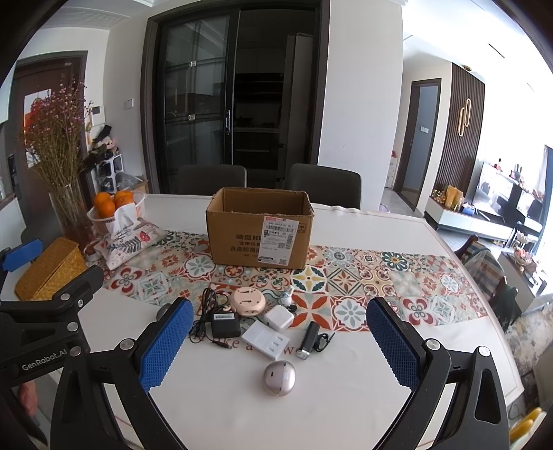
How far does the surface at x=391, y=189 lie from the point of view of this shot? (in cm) The surface at x=391, y=189 is at a depth of 354.4 cm.
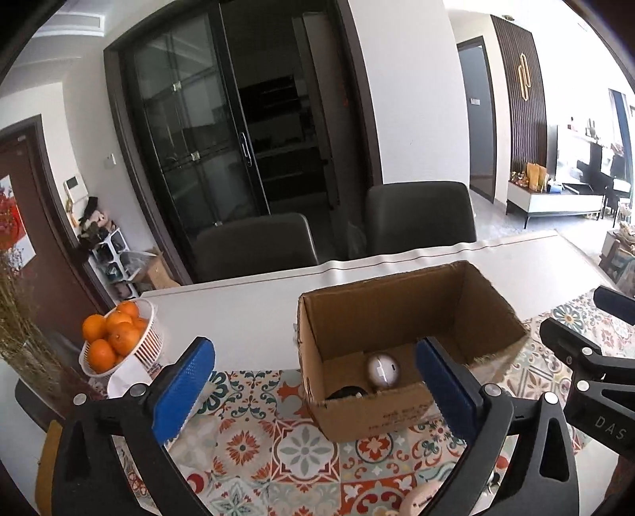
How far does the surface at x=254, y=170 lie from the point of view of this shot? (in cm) The surface at x=254, y=170 is at a depth of 135.0 cm.
